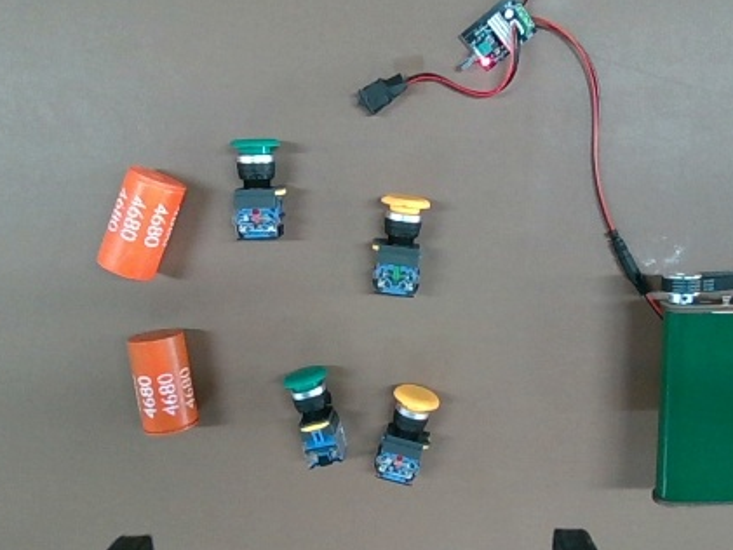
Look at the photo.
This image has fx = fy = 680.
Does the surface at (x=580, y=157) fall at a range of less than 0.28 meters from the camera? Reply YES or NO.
NO
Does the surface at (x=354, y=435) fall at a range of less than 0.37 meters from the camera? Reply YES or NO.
NO
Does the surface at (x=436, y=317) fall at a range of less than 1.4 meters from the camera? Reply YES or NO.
YES
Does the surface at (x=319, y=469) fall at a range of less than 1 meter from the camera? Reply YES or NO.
YES
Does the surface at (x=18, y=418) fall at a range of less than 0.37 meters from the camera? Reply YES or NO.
NO
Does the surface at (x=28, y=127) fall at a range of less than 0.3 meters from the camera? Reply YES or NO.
NO
